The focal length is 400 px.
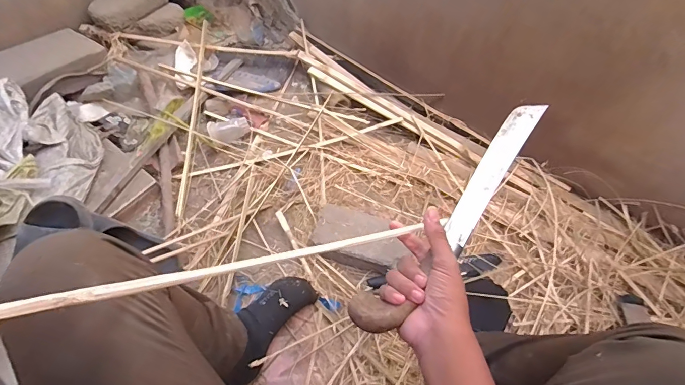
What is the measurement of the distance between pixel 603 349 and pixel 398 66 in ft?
2.629

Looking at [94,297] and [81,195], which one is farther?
[81,195]

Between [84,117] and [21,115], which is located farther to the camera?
[84,117]

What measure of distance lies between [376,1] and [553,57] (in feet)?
1.324

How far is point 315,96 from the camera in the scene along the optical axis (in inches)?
41.47

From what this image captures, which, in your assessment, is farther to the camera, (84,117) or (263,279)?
(84,117)

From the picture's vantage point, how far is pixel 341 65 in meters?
1.093

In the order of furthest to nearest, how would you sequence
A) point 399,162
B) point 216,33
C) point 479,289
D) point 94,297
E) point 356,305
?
point 216,33
point 399,162
point 479,289
point 356,305
point 94,297

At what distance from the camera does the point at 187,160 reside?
95.4 centimetres

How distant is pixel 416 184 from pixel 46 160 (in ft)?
2.698

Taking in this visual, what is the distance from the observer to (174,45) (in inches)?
43.95

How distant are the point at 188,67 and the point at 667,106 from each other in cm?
107.8

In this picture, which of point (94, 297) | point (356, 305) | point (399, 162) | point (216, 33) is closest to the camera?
point (94, 297)

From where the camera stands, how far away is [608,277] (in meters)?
0.778

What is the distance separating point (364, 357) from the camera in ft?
2.448

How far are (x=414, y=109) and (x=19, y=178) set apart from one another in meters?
0.888

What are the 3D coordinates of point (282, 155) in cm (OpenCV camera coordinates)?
(-14.5, -8.8, 95.8)

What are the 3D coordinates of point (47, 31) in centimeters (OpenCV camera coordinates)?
(-79.9, -43.5, 107.8)

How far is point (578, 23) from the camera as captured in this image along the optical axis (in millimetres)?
670

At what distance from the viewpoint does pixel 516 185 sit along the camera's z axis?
2.936ft

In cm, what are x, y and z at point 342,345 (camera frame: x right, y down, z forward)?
(0.0, 29.4, 76.7)

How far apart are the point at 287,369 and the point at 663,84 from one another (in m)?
0.816

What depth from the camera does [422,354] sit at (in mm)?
392
